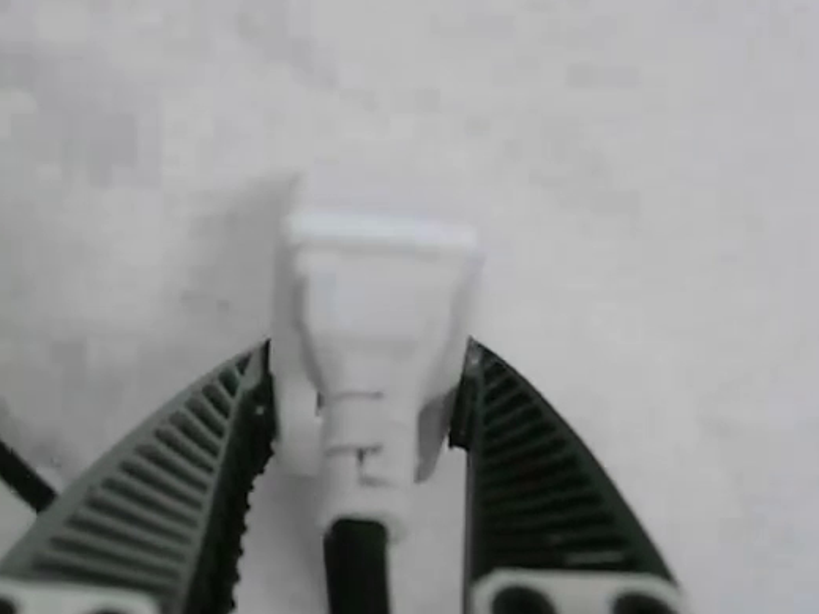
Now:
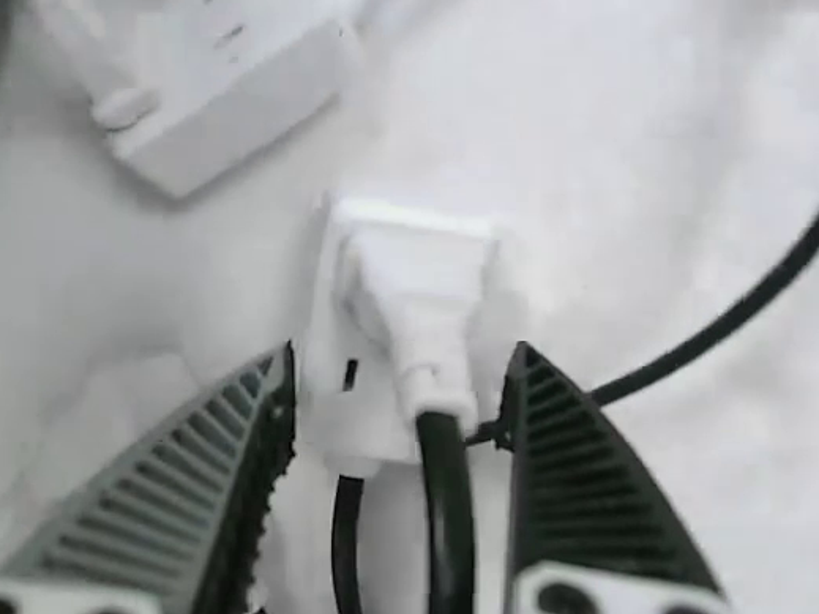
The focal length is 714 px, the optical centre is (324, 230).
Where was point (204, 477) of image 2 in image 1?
on the gripper
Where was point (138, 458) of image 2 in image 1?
on the gripper
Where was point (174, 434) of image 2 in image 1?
on the gripper
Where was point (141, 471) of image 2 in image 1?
on the gripper
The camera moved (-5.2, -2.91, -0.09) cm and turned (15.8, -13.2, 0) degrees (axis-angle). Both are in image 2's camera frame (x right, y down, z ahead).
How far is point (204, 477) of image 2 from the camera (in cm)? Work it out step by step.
In image 1: it moves with the camera, so can't triangulate
Estimated depth ≈ 9.9 cm
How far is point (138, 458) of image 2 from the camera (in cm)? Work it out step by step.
In image 1: it moves with the camera, so can't triangulate
Estimated depth ≈ 10.1 cm
